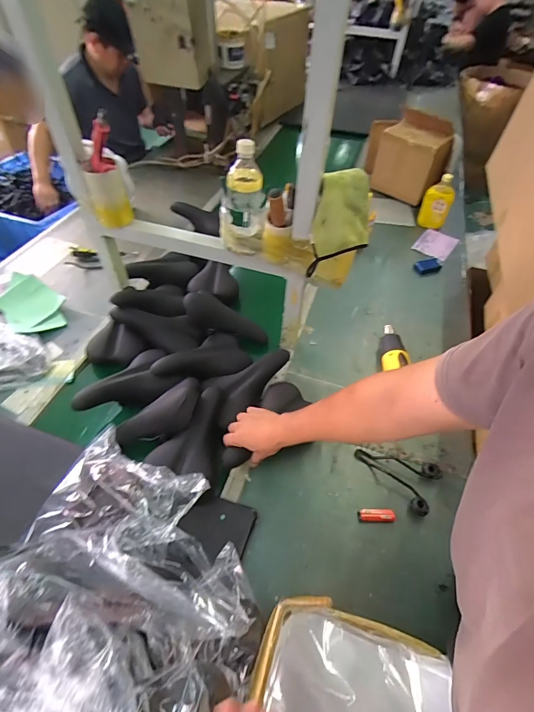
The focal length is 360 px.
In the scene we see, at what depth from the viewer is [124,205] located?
2.844 ft

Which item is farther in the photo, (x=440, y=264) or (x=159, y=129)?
(x=159, y=129)

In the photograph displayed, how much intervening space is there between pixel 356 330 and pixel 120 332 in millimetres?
694

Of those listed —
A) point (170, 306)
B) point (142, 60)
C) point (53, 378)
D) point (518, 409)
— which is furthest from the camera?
point (142, 60)

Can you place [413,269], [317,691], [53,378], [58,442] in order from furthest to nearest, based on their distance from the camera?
[413,269] > [53,378] > [58,442] > [317,691]

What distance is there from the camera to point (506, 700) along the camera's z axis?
269 millimetres

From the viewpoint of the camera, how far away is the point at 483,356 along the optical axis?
0.337 m

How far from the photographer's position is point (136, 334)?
0.991 m

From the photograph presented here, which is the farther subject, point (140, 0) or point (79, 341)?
point (140, 0)

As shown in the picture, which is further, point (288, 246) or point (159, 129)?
point (159, 129)

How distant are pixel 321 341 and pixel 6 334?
894mm

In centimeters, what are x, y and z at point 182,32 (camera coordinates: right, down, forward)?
(-33.0, -126.8, 140.1)

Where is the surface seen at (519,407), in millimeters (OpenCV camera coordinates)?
(206, 42, 291)

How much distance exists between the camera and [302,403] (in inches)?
33.61

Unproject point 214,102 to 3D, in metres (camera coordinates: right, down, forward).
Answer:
(-0.237, -1.148, 1.615)

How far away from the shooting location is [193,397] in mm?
807

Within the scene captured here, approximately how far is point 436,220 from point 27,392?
152.4 centimetres

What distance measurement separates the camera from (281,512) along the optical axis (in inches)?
29.50

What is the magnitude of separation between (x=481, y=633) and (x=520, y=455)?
0.589ft

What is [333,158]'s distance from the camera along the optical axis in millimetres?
2168

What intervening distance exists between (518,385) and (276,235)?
57.1cm

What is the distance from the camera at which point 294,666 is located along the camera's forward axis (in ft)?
1.747

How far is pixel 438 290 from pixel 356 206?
26.12 inches
